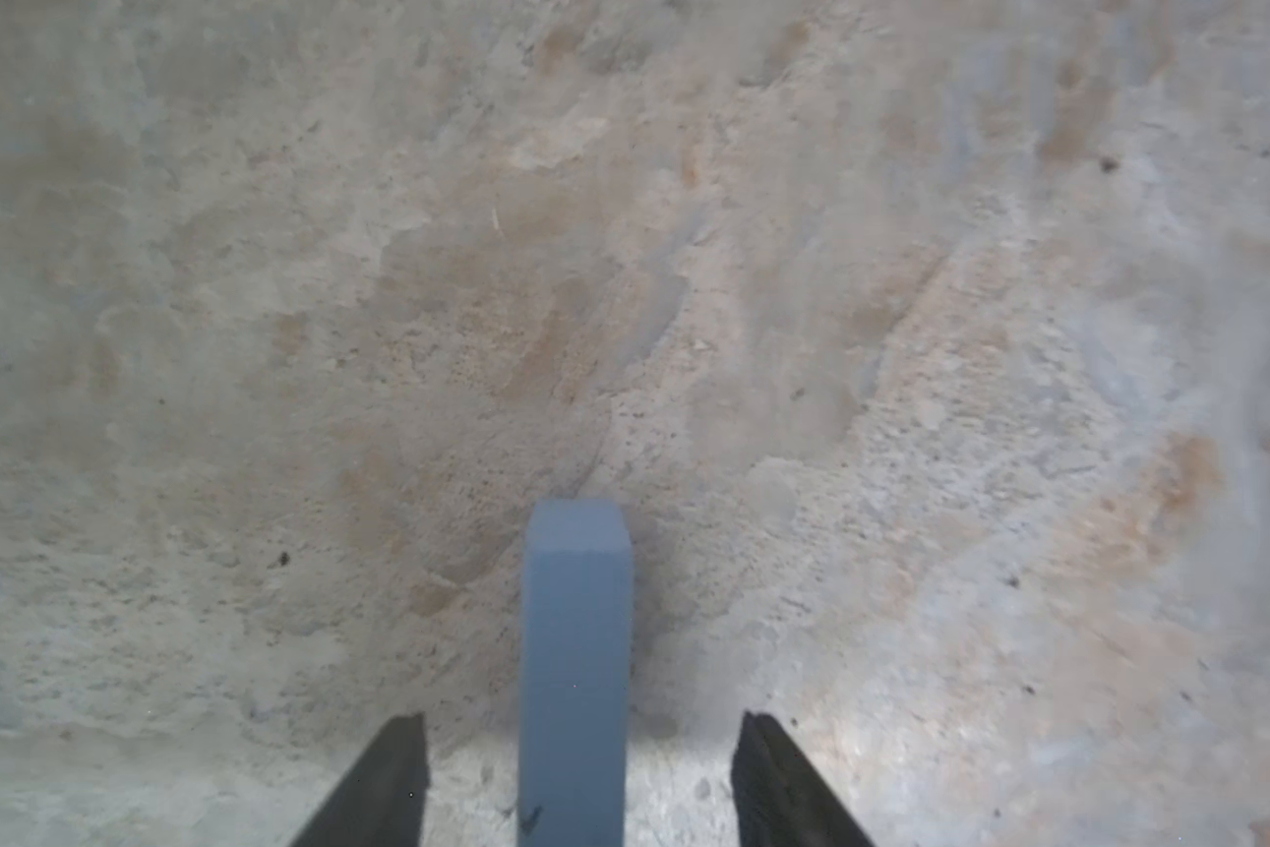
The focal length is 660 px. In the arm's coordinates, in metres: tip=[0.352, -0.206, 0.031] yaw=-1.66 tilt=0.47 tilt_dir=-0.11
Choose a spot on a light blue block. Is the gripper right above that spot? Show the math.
Light blue block: at (577, 643)
Going straight down, the gripper lands at: (574, 754)
Offset right in the image ≈ 0.000 m
Offset up in the image ≈ 0.017 m
Image right, in the arm's axes = (cos(yaw), sin(yaw)) = (cos(-1.66), sin(-1.66)) = (-0.089, -0.996)
Image up, in the arm's axes = (-sin(yaw), cos(yaw)) = (0.996, -0.089)
Move = offset right × image right + offset up × image up = 0.000 × (-0.089, -0.996) + 0.017 × (0.996, -0.089) = (0.017, -0.002) m
Target = tip + move = (0.352, -0.206) + (0.017, -0.002) = (0.369, -0.208) m
Length of the move = √(0.017² + (-0.002)²) = 0.017 m
Lined up (within 0.02 m)? 0.017 < 0.02, so yes
